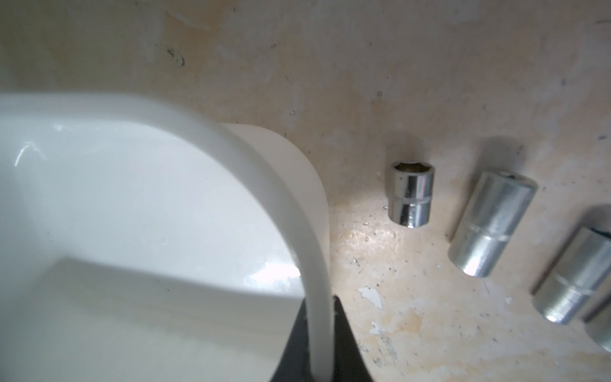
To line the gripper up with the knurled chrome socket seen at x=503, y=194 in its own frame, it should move 3 inches to the right and 2 inches up.
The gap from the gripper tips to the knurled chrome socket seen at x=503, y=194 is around 4 inches.
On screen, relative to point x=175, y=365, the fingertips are higher.
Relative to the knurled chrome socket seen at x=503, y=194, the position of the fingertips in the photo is lower.
